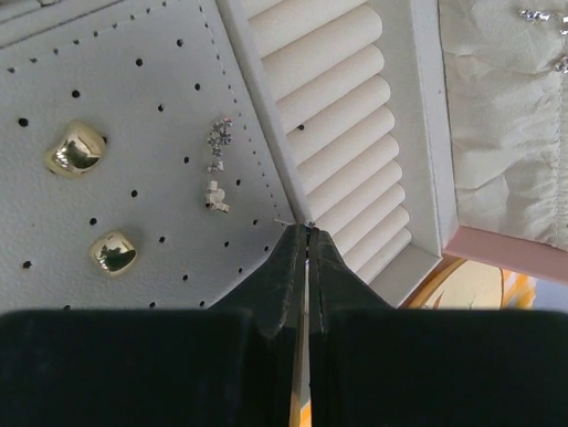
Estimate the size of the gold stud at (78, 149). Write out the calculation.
Actual size ~ 1.2 cm
Opposite edges: (60, 174), (93, 130)
Apparent size = sqrt((93 - 60)**2 + (174 - 130)**2) = 55 px
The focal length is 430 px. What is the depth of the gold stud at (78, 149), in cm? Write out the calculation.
Depth = focal length * actual size / apparent size = 430 * 1.2 / 55 = 9.4 cm
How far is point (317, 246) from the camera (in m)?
0.121
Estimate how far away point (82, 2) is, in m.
0.090
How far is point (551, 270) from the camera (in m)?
0.196
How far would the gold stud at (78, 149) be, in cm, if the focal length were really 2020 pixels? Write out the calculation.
Depth = focal length * actual size / apparent size = 2020 * 1.2 / 55 = 44.1 cm
